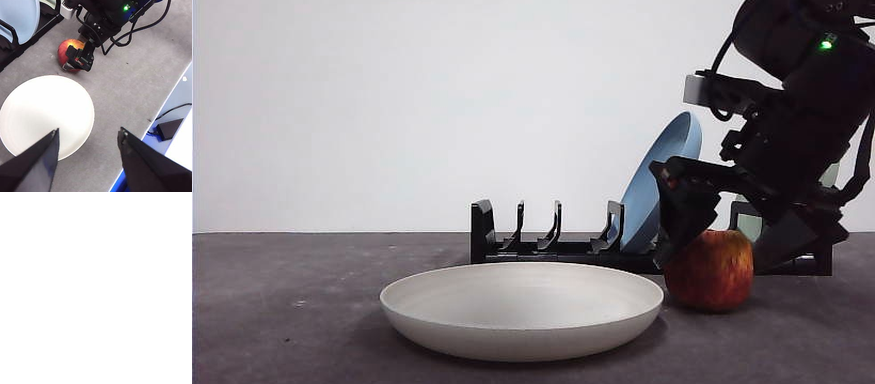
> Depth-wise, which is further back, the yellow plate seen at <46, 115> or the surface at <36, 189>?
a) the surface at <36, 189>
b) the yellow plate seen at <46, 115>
b
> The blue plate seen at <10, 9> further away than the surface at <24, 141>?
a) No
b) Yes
b
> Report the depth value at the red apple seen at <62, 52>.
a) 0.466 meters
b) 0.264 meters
a
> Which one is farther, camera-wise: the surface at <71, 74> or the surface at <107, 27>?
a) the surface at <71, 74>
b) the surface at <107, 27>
a
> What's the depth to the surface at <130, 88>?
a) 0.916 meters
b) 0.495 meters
b
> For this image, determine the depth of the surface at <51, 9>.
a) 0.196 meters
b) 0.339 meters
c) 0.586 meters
c
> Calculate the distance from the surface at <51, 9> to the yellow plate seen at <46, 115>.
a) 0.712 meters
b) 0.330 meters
b
